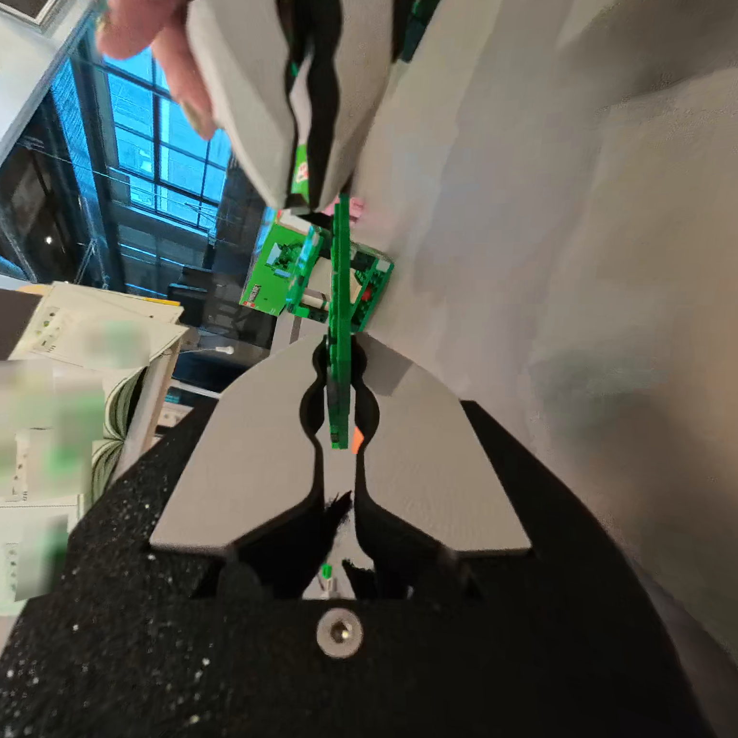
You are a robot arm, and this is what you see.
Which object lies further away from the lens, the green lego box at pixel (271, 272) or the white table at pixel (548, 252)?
the green lego box
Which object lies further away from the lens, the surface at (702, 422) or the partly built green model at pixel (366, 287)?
the partly built green model at pixel (366, 287)
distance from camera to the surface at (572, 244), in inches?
6.1in
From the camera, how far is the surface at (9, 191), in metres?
3.344m
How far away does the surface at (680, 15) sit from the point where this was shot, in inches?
5.5in
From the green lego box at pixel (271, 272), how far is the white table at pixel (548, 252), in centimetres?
48.7cm
